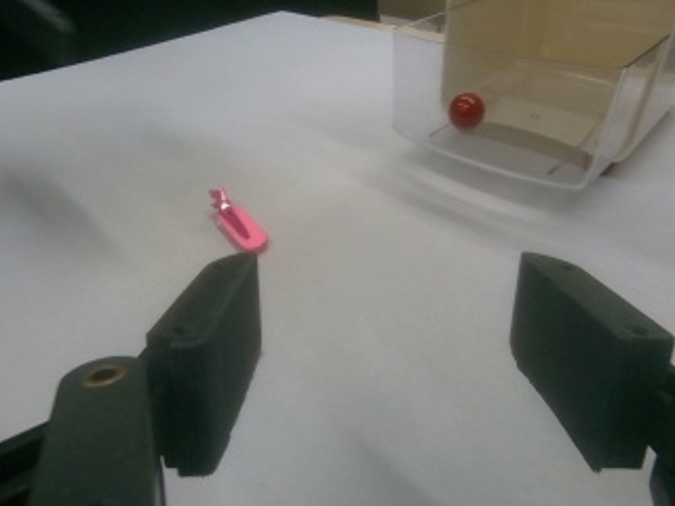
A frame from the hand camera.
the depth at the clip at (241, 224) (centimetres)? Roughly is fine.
The clip at (241, 224) lies at roughly 25 cm from the camera.
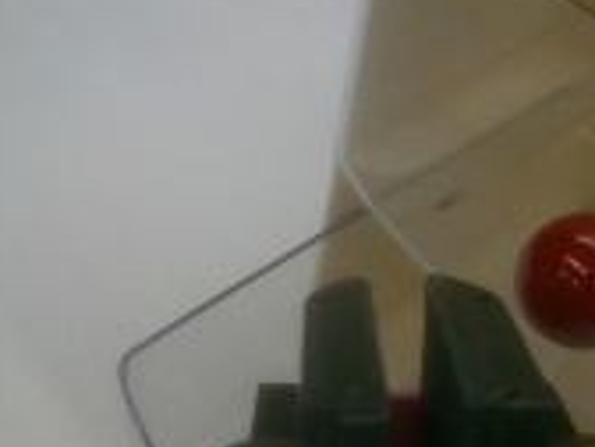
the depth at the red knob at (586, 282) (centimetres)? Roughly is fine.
The red knob at (586, 282) lies at roughly 9 cm from the camera.
